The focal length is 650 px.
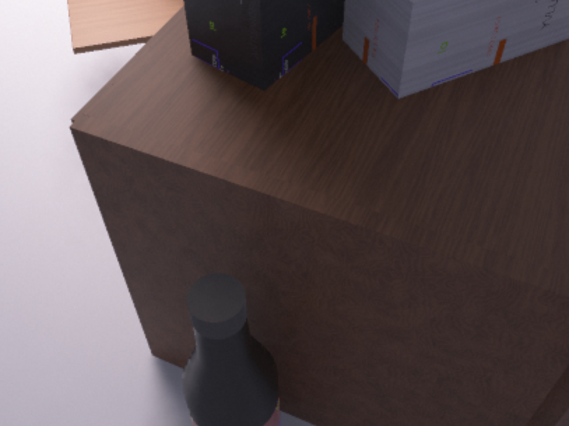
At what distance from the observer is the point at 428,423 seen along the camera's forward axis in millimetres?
435

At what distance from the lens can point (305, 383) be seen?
0.47 metres

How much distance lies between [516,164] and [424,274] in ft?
0.26

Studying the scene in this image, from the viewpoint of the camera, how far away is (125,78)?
15.31 inches

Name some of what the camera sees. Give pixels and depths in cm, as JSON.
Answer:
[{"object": "bottle", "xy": [231, 388], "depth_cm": 37.1}]

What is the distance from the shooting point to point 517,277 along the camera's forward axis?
293 mm

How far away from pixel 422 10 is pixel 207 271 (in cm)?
20.3

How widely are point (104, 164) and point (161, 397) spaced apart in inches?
9.77

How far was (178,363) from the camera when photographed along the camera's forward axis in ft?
1.82

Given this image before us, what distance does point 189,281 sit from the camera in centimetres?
43.5

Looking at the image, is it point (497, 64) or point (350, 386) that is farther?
point (350, 386)

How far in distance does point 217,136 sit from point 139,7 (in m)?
0.47

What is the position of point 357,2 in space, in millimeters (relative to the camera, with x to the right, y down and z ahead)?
(42, -123, 377)

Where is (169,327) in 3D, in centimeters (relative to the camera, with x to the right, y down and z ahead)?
(-8.9, 8.9, 50.6)

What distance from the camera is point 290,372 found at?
18.52 inches

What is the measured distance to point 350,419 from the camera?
1.595 ft
